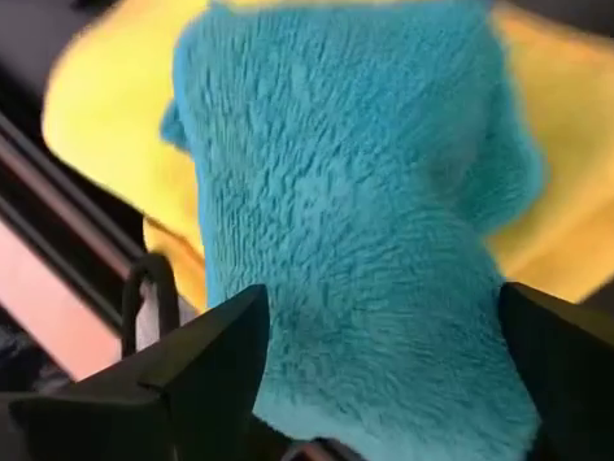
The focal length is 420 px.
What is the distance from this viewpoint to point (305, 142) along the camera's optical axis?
0.116 meters

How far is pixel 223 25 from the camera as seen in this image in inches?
4.92

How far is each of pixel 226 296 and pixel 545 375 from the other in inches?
3.24

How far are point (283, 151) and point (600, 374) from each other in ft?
0.291

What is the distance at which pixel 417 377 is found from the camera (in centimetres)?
10.4

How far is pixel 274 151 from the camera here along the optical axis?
119 mm

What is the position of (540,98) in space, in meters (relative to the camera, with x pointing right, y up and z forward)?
(0.078, 0.044, 0.133)

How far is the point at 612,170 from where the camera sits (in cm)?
12.5

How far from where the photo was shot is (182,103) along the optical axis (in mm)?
130

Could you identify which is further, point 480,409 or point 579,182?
point 579,182

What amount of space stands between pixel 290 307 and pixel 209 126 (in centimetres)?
5.8

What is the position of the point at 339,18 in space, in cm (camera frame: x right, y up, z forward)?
(0.9, 6.0, 11.8)

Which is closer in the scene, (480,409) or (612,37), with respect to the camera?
(480,409)

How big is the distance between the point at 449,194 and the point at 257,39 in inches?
2.80

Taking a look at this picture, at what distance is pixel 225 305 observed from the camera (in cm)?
9.1

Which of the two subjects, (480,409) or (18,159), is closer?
(480,409)

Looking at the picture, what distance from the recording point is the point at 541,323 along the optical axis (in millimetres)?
82
